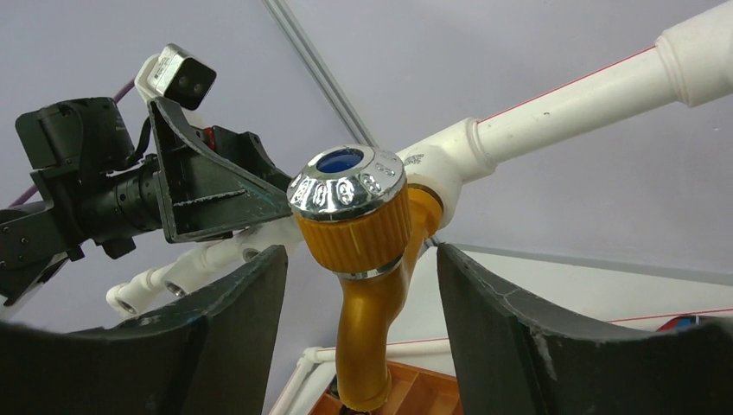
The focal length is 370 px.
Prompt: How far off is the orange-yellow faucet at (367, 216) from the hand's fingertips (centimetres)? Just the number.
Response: 4.5

